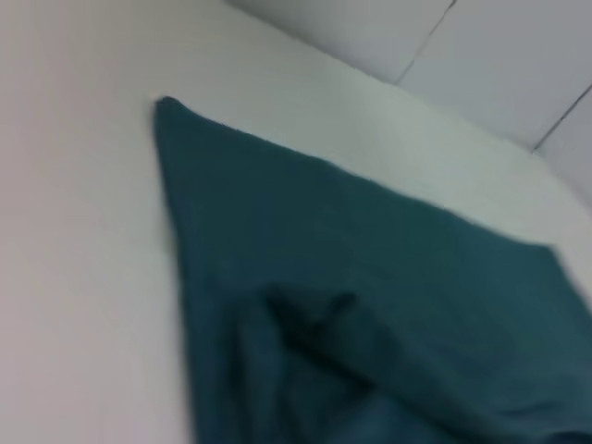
1. Which is the more faraway one, point (334, 121) or point (64, 411)?
Point (334, 121)
2. Which is the more faraway one, point (213, 175) or point (544, 94)?
Point (544, 94)
3. Estimate how far from the lens point (280, 202) is. (Unit: mm)
~471 millimetres
4. For this image, determine the depth of point (468, 319). (Unit: mm)
~487 millimetres
5. Find the depth of point (332, 215). (Unit: mm)
~503 millimetres
6. Estimate, in the real 3D scene, the distance from point (468, 319) to point (332, 215). (Unit: mm)
~147 millimetres
